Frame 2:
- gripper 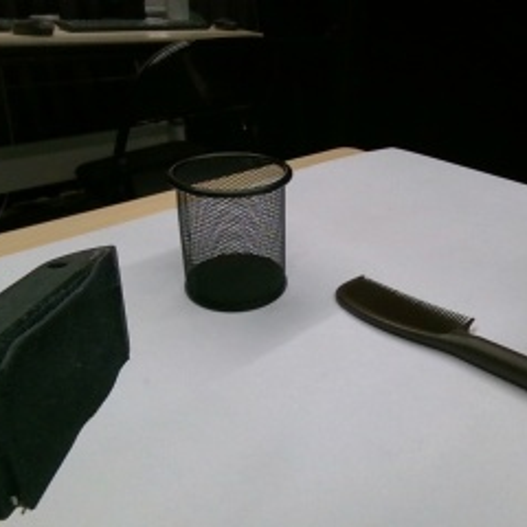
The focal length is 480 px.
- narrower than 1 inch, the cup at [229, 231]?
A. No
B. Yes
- A. No
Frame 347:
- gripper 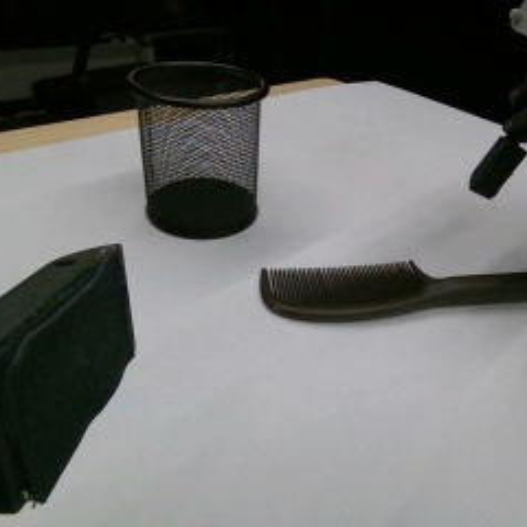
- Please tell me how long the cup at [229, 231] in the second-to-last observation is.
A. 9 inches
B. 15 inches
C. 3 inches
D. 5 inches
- D. 5 inches
